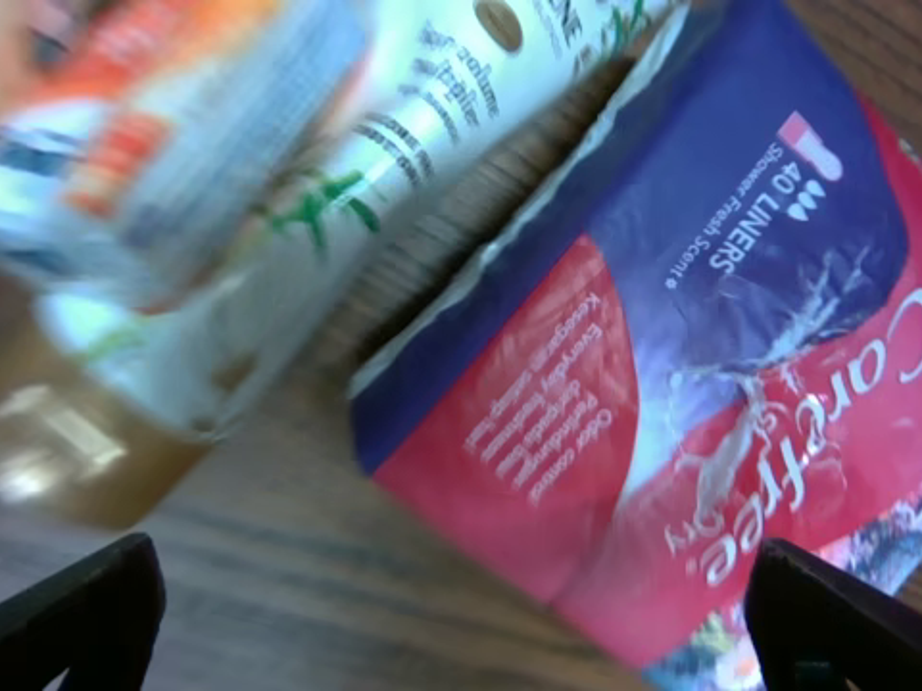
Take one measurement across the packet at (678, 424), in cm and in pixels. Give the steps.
Real size ≈ 12.3 cm
Opposite edges: (527, 591), (917, 162)
Size in pixels = √((917 − 527)² + (591 − 162)²) = 580 px
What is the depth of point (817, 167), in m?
0.12
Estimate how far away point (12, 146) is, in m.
0.10
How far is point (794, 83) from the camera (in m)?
0.12
